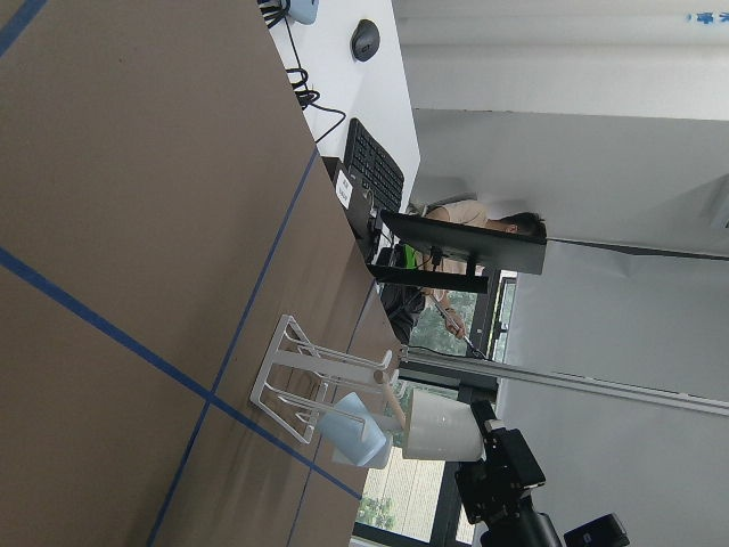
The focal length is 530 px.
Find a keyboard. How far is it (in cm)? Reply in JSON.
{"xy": [368, 160], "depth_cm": 126.7}
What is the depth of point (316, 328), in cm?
88.9
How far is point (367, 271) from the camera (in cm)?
109.8
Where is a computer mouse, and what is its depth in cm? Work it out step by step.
Location: (366, 39)
Edge pixels: (356, 59), (374, 23)
Size in pixels = √((374 − 356)² + (59 − 23)²) = 40 px
Physical size ≈ 9.2 cm
Distance = focal length × physical size ÷ size in pixels = 530 × 9.2 ÷ 40 = 121.9 cm
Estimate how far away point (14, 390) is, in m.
0.383
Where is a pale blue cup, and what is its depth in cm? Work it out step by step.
Location: (340, 430)
Edge pixels: (338, 414), (375, 454)
Size in pixels = √((375 − 338)² + (454 − 414)²) = 54 px
Physical size ≈ 7.9 cm
Distance = focal length × physical size ÷ size in pixels = 530 × 7.9 ÷ 54 = 77.5 cm
